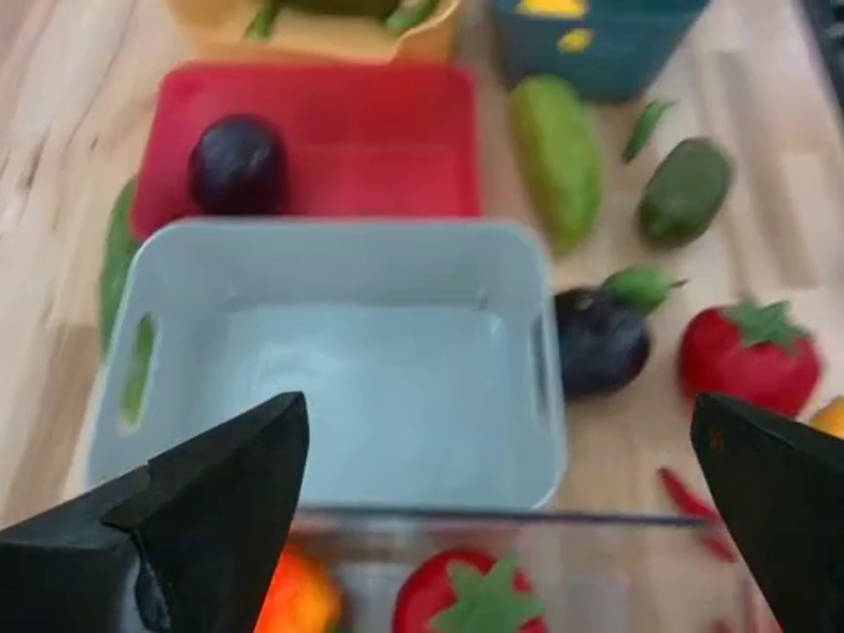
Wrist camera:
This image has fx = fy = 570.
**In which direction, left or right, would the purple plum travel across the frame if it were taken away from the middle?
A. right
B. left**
B. left

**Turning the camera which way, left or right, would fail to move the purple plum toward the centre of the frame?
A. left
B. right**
B. right

